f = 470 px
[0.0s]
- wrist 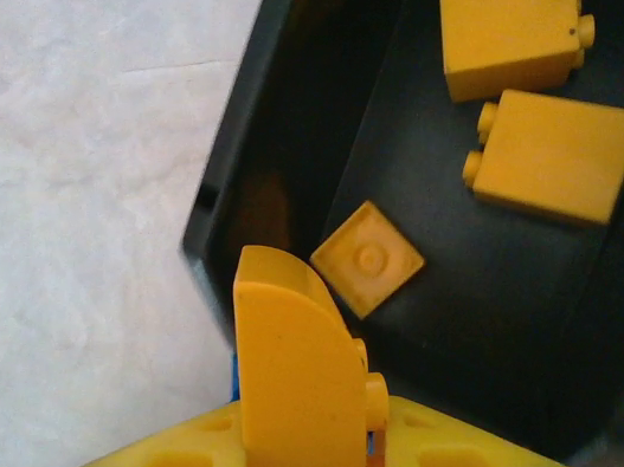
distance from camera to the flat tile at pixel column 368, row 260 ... 0.176 m.
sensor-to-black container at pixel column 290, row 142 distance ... 0.147 m.
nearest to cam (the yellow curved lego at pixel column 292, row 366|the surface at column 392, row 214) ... The yellow curved lego at pixel column 292, row 366.
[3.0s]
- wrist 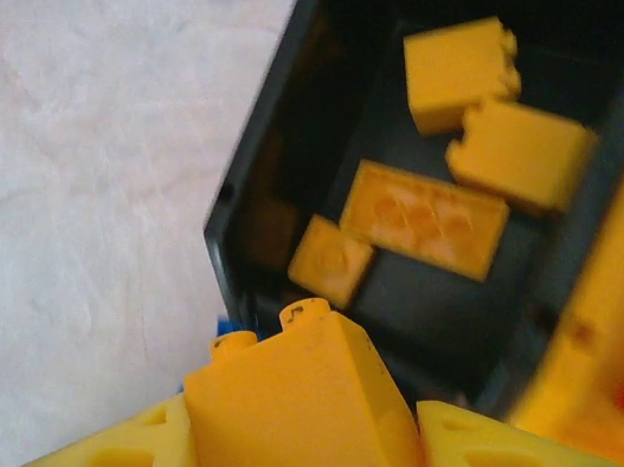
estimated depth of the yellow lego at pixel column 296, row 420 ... 0.075 m.
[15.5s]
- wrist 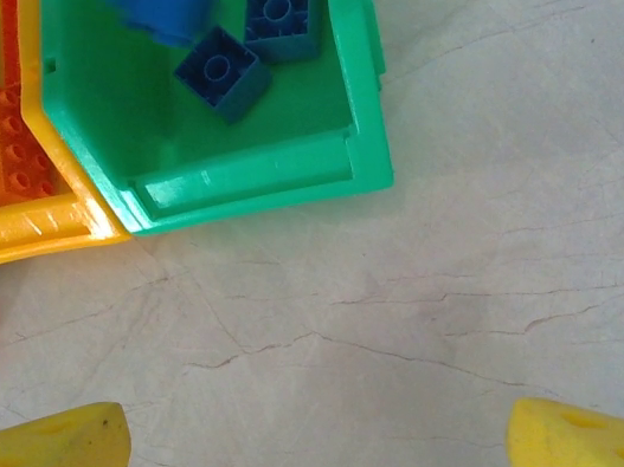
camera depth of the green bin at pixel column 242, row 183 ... 0.190 m.
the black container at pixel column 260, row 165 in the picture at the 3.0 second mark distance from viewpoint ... 0.175 m.
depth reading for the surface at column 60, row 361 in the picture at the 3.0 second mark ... 0.291 m.
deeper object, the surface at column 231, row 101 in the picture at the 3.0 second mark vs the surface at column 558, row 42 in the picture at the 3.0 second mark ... The surface at column 231, row 101 in the picture at the 3.0 second mark.
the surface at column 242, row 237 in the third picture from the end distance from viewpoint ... 0.141 m.
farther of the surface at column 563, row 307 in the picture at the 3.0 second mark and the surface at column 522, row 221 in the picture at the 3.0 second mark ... The surface at column 522, row 221 in the picture at the 3.0 second mark.
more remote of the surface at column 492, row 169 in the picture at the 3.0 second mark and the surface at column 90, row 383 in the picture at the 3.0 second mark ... The surface at column 90, row 383 in the picture at the 3.0 second mark.
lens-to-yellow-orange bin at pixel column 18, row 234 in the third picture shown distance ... 0.217 m.
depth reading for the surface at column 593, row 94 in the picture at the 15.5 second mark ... 0.196 m.
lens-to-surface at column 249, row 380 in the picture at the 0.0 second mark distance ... 0.066 m.
